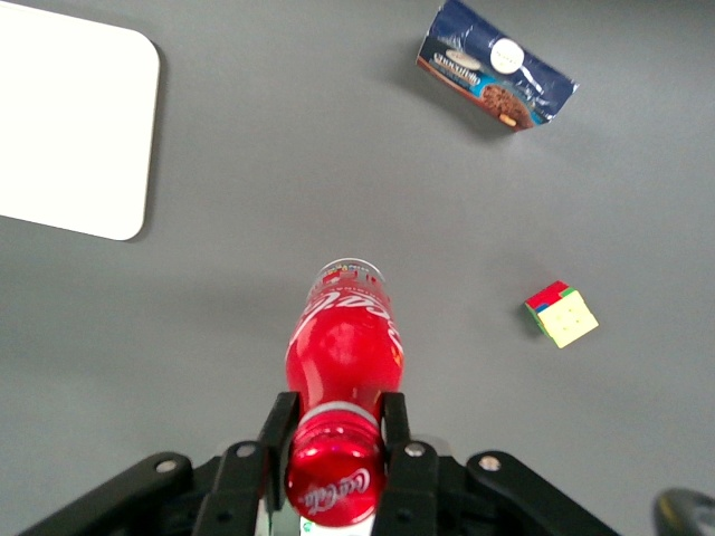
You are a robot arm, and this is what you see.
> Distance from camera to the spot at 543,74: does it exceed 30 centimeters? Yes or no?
Yes.
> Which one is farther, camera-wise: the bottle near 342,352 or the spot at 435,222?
The spot at 435,222.
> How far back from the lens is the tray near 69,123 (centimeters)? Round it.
56 centimeters.
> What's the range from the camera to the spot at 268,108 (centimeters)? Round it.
55 centimeters.
